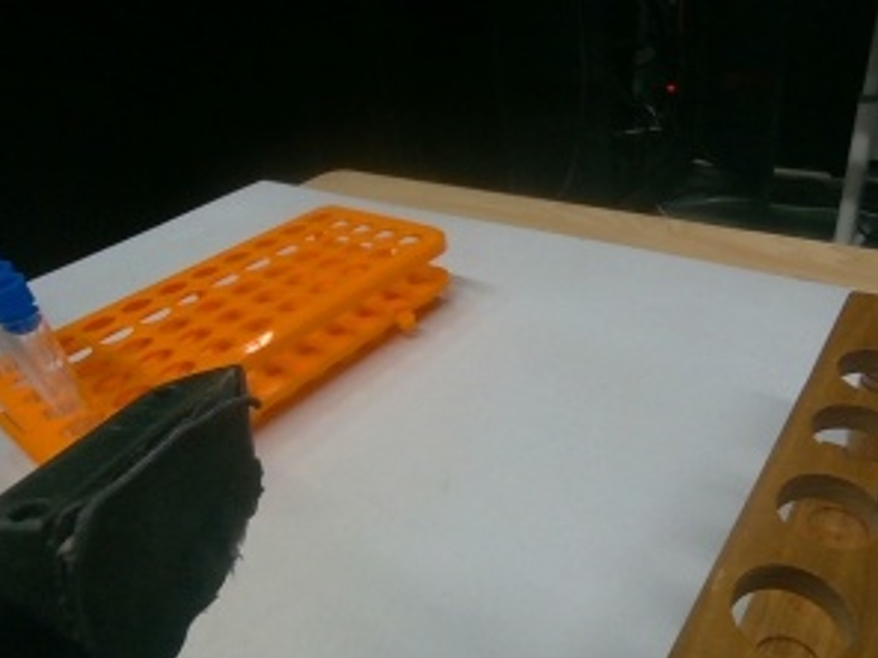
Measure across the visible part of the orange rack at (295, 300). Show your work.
True size ≈ 23.6 cm
Edges: (18, 442), (444, 240)
Size in pixels = √((444 - 18)² + (442 - 240)²) = 471 px
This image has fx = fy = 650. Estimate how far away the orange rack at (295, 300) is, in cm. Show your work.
Distance from the camera = focal length · true size / size in pixels = 650 · 23.6 / 471 = 32.6 cm
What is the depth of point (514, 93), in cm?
155.4
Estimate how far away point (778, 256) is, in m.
0.460
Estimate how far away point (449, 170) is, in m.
1.715
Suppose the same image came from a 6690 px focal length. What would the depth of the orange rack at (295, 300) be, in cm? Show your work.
Distance from the camera = focal length · true size / size in pixels = 6690 · 23.6 / 471 = 335.2 cm
